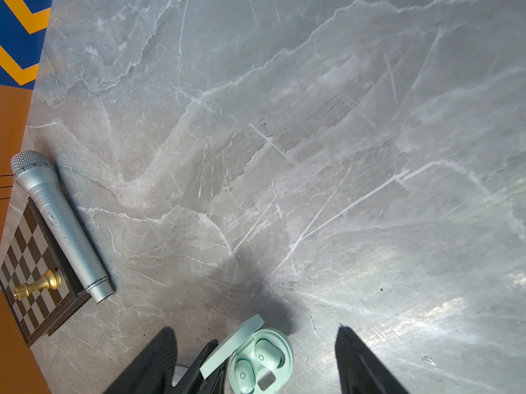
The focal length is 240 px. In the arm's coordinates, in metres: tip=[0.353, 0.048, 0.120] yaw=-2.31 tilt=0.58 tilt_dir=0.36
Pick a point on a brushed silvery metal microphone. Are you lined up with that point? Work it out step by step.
Brushed silvery metal microphone: at (34, 173)
Spot straight below the gripper: (322, 245)
Gap right in the image ≈ -0.395 m
Gap up in the image ≈ 0.039 m
Image right, in the arm's axes = (cos(yaw), sin(yaw)) = (cos(-2.31), sin(-2.31)) = (-0.674, -0.739)
Image up, in the arm's axes = (-sin(yaw), cos(yaw)) = (0.739, -0.674)
Move = gap right * image right + gap up * image up = -0.395 * (-0.674, -0.739) + 0.039 * (0.739, -0.674) = (0.295, 0.266) m
New position = tip + move = (0.353, 0.048) + (0.295, 0.266) = (0.648, 0.314) m
Length of the move = sqrt(0.295^2 + 0.266^2) = 0.397 m
Lined up (within 0.02 m)? 0.397 >= 0.02, so no
